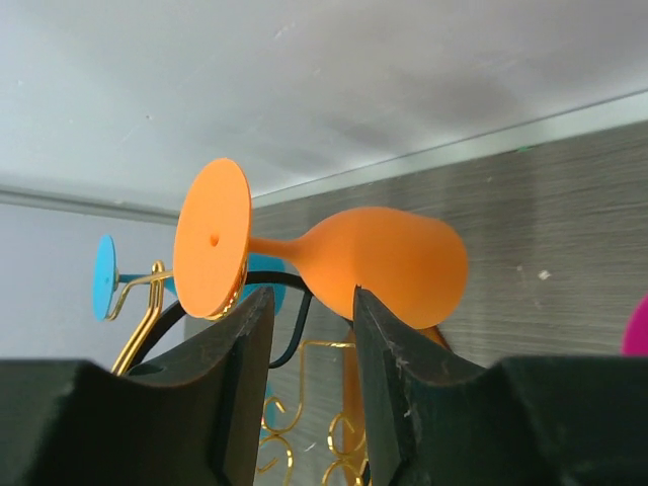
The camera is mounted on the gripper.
Question: Which of pixel 346,177 and pixel 625,186 is the camera farther from? Reply in plain English.
Answer: It's pixel 346,177.

Question: Can you tell how far pixel 67,257 is from the camera? A rough figure will do. Reply in plain English.
Answer: About 76 cm from the camera.

Question: Estimate how far from the lens pixel 357,125 is. A rough figure will do. Reply in plain English.
Answer: Maybe 37 cm.

Question: How far is pixel 346,177 from pixel 309,380? A rough figure will do. Reply in plain English.
Answer: I'd say 27 cm.

Question: Work out whether pixel 333,136 or pixel 309,380 is the more distant one. Reply in plain English.
Answer: Farther: pixel 309,380

Question: Distance, pixel 625,186 to pixel 333,136? A rough figure will do. Reply in plain English.
Answer: That's roughly 25 cm.

